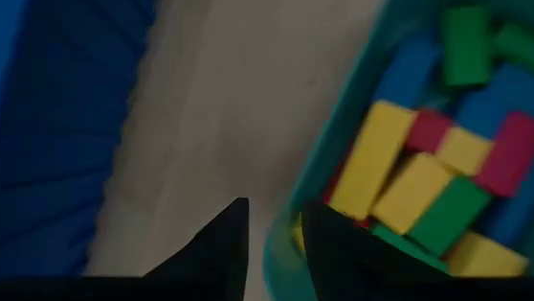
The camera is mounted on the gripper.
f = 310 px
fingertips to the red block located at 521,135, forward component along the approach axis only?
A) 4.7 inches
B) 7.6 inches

A)

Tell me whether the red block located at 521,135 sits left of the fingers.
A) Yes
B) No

B)

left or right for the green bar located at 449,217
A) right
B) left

A)

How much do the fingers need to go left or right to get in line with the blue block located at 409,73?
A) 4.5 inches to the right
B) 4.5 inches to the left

A)

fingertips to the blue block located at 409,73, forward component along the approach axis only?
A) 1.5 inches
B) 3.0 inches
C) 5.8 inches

C)

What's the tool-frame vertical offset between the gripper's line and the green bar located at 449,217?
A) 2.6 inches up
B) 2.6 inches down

B)

